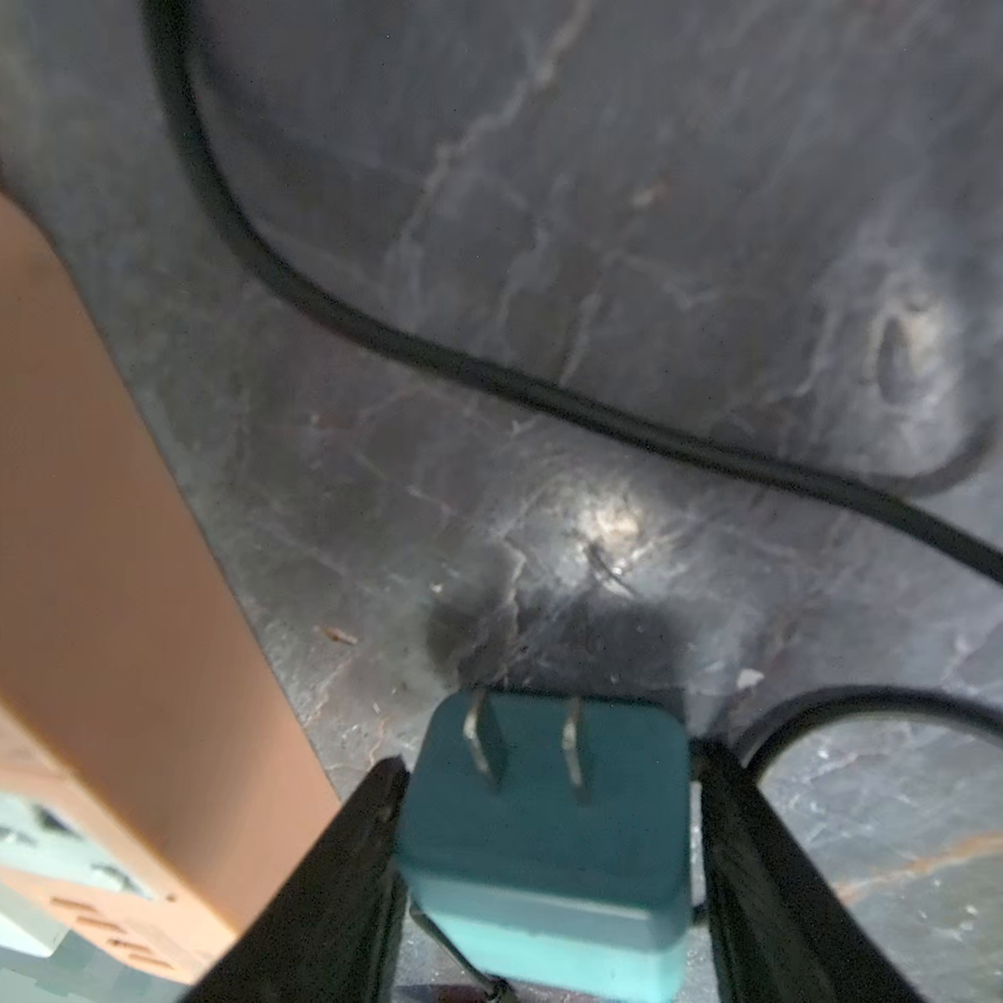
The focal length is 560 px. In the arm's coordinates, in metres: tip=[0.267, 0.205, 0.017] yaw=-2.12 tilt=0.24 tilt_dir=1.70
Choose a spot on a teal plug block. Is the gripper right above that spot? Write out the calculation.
Teal plug block: at (544, 854)
Spot straight below the gripper: (554, 805)
Gap right in the image ≈ 0.001 m
Gap up in the image ≈ 0.015 m (measured in the arm's xy plane; from this camera angle, the point appears below the landing spot)
Image right, in the arm's axes = (cos(yaw), sin(yaw)) = (cos(-2.12), sin(-2.12)) = (-0.522, -0.853)
Image up, in the arm's axes = (-sin(yaw), cos(yaw)) = (0.853, -0.522)
Move = gap right * image right + gap up * image up = 0.001 * (-0.522, -0.853) + 0.015 * (0.853, -0.522) = (0.012, -0.009) m
Goal = tip + move = (0.267, 0.205) + (0.012, -0.009) = (0.279, 0.196) m
Distance to move = sqrt(0.012^2 + (-0.009)^2) = 0.015 m
Lined up (within 0.02 m)? 0.015 < 0.02, so yes
